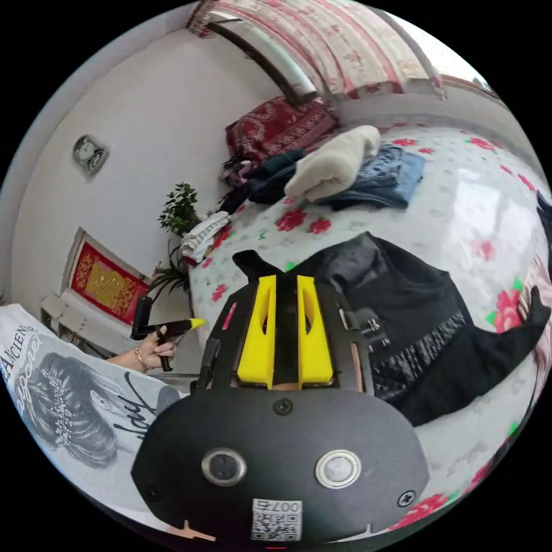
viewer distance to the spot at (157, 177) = 1058 millimeters
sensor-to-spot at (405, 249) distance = 291 millimeters
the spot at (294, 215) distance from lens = 624 millimeters
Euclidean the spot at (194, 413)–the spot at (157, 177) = 1797 millimeters
